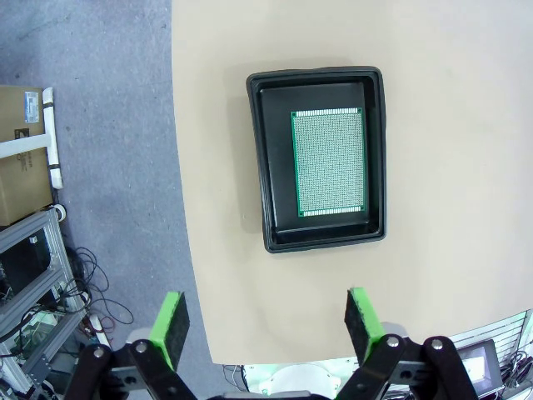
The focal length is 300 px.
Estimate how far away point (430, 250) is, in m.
0.365
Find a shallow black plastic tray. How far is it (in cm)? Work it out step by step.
Position in the image: (278, 93)
Edge pixels: (258, 163), (384, 149)
Size in pixels = √((384 − 258)² + (163 − 149)²) = 127 px
True size ≈ 13.3 cm
Distance = focal length × true size / size in pixels = 300 × 13.3 / 127 = 31.4 cm
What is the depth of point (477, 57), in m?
0.288
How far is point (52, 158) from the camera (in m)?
1.159
